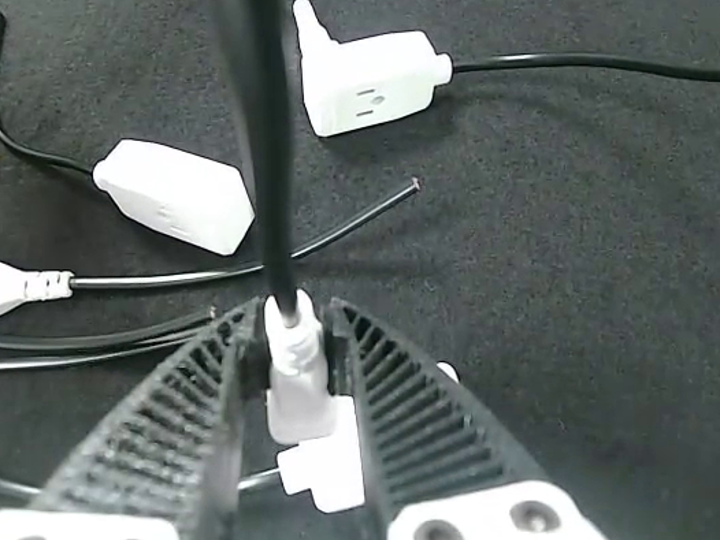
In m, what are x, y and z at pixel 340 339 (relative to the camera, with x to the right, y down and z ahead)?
(-0.004, 0.013, 0.120)

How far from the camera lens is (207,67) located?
25.6cm

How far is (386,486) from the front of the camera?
8.5 cm

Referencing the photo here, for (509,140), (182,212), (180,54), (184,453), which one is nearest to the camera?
(184,453)

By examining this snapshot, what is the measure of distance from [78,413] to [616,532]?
0.163 meters

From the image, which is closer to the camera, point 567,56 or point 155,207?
point 155,207

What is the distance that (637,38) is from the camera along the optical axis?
0.254 m

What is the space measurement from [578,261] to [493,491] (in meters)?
0.147

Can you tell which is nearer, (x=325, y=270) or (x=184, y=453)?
(x=184, y=453)

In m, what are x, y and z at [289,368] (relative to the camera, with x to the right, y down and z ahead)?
(-0.014, 0.019, 0.120)

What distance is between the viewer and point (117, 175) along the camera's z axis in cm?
20.7

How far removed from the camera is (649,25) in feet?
0.844

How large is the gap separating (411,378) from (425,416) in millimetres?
10

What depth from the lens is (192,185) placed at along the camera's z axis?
7.81 inches

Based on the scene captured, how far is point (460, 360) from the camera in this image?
0.658 feet

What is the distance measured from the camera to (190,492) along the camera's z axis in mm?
83

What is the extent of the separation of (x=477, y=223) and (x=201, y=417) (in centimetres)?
14.7

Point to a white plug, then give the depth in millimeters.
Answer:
(299, 391), 124 millimeters
